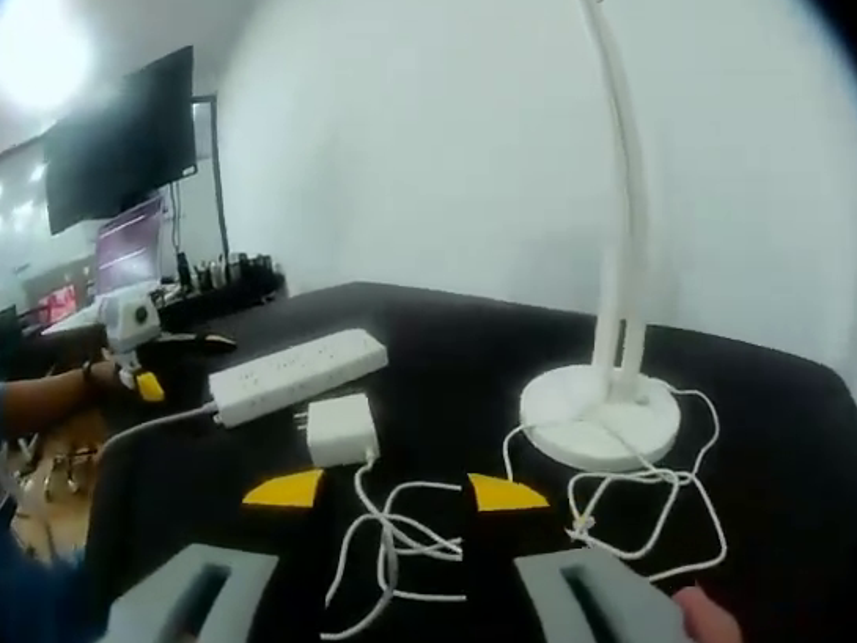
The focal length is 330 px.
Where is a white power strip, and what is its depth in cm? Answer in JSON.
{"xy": [293, 376], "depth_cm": 33.4}
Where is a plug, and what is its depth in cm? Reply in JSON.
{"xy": [342, 439], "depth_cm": 22.9}
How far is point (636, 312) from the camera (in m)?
0.22
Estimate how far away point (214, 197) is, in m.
2.31
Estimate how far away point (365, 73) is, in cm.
71.7
